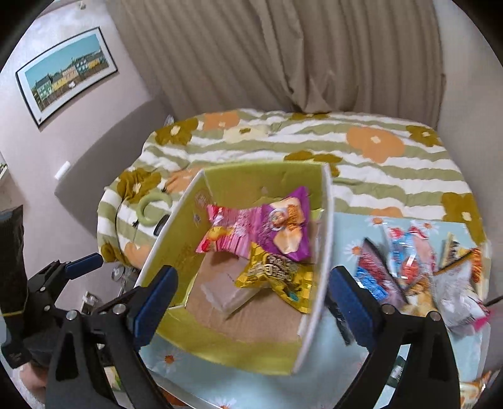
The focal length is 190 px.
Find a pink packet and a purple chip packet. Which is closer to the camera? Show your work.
Pink packet: pixel (233, 232), depth ≈ 34.3 cm
Purple chip packet: pixel (283, 233), depth ≈ 30.1 cm
Compare the depths: 30.1 < 34.3
Closer: purple chip packet
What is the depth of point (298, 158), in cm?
79.4
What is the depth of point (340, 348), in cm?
22.1
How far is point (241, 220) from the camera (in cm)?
35.2
